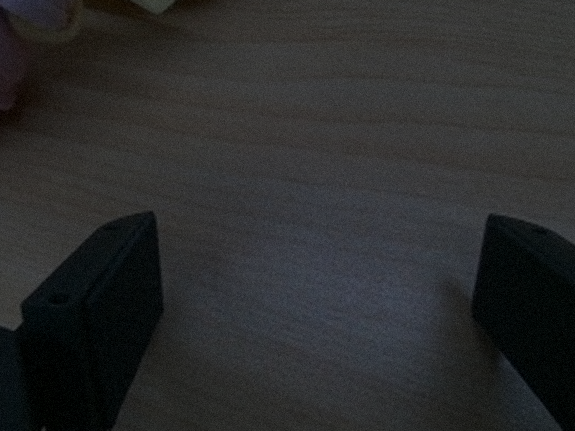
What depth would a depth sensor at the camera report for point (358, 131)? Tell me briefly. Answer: 128 mm or so.
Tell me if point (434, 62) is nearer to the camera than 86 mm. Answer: No
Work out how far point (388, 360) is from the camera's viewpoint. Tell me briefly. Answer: It's 97 mm away.
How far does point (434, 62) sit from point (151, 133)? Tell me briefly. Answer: 85 mm
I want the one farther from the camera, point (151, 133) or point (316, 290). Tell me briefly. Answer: Point (151, 133), it's more distant.
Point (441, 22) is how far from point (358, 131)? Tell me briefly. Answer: Estimated: 54 mm.
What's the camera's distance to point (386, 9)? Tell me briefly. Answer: Depth: 154 mm.
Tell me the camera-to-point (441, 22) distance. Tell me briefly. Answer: It's about 152 mm away.
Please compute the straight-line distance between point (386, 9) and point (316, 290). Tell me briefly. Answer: About 100 mm, straight-line.
